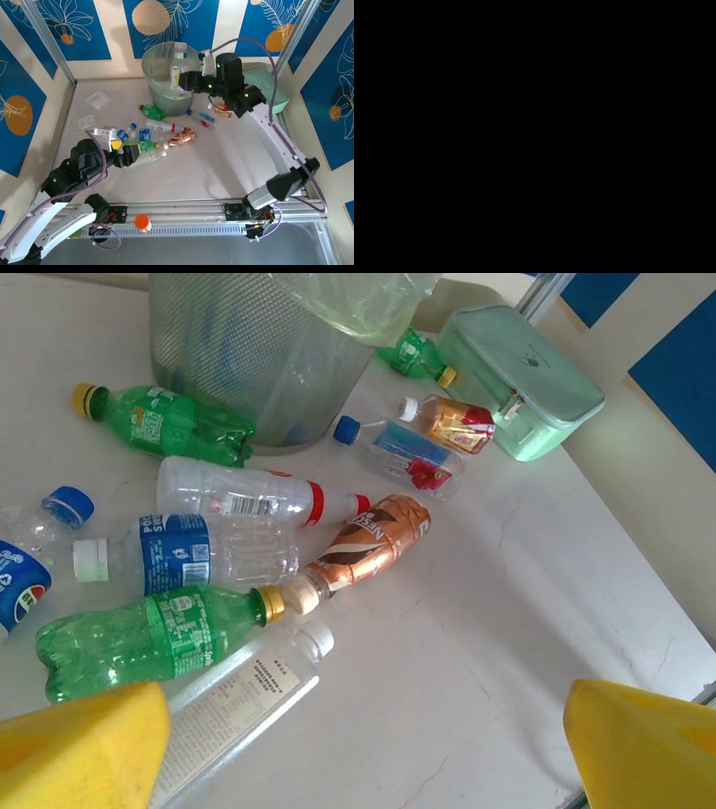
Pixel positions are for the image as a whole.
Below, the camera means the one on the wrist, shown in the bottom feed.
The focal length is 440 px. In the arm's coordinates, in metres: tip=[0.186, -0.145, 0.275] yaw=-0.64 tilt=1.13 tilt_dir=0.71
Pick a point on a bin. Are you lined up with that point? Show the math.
Bin: at (247, 351)
Spot straight below the gripper: (201, 807)
Offset right in the picture ≈ -0.043 m, after correcting for the viewing angle (in raw pixels, the point is right of the landing spot)
Offset up in the picture ≈ 0.316 m
Picture right, in the arm's axes = (cos(yaw), sin(yaw)) = (cos(-0.64), sin(-0.64)) = (0.802, -0.597)
Picture up, in the arm's axes = (-sin(yaw), cos(yaw)) = (0.597, 0.802)
Move = offset right × picture right + offset up × picture up = -0.043 × (0.802, -0.597) + 0.316 × (0.597, 0.802) = (0.154, 0.279) m
Goal = tip + move = (0.186, -0.145) + (0.154, 0.279) = (0.340, 0.134) m
Length of the move = √(0.154² + 0.279²) = 0.319 m
Lined up (within 0.02 m)? 0.319 ≥ 0.02, so no
